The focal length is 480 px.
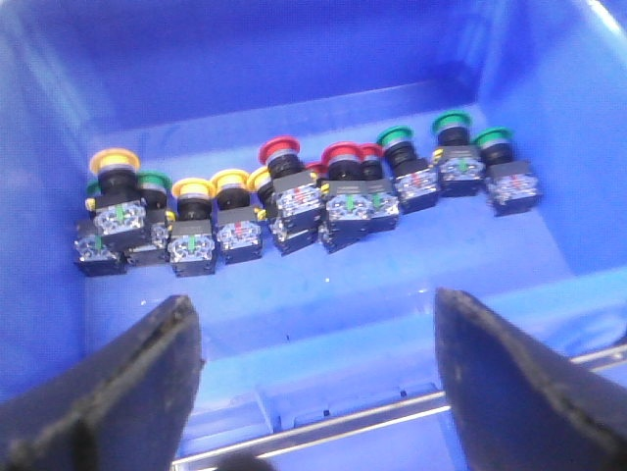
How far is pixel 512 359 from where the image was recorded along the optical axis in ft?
0.25

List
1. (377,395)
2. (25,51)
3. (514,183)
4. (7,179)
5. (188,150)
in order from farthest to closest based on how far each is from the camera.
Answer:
(188,150) > (514,183) > (25,51) > (377,395) > (7,179)

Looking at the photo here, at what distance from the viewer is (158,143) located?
477 millimetres

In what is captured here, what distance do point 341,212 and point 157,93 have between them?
21.7 centimetres

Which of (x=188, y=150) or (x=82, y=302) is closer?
(x=82, y=302)

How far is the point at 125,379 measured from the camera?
7.2 cm

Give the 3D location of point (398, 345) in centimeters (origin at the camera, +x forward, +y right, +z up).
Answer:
(21.6, 3.8, -5.9)

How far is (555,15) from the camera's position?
36.8cm

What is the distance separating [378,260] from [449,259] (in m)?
0.06

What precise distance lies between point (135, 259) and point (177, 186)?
2.77 inches

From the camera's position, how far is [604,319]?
0.934 ft

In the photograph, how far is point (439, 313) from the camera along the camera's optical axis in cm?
10.5

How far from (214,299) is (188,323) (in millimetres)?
307

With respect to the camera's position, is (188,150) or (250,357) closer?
(250,357)

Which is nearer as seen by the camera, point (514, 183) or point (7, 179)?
point (7, 179)

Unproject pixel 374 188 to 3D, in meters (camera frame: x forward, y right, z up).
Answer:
(0.420, 0.053, 0.022)

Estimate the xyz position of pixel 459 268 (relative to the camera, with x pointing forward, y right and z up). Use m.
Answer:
(0.410, 0.124, -0.047)

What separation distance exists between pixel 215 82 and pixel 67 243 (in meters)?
0.20

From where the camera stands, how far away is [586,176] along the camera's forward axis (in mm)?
367

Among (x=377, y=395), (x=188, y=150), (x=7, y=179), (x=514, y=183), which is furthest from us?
(x=188, y=150)

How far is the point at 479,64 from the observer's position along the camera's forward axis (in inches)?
19.27

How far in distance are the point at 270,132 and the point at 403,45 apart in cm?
15.7

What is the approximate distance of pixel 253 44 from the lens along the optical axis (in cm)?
43.4
